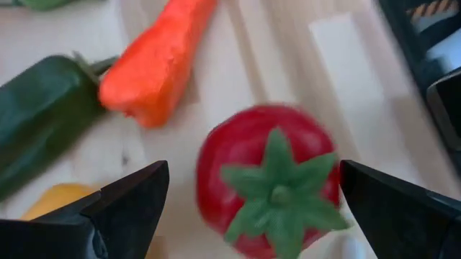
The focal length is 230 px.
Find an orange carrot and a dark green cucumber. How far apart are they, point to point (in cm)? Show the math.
Orange carrot: pixel (155, 65), depth ≈ 11.9 cm
Dark green cucumber: pixel (39, 114), depth ≈ 12.0 cm
Difference in the image plane ≈ 6.6 cm
Depth difference = 12.0 - 11.9 = 0.1 cm
Total distance = √(difference in the image plane² + depth difference²) = √(6.6² + 0.1²) = 6.6 cm
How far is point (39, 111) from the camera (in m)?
0.120
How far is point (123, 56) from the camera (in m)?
0.122
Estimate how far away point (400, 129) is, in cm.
14.9
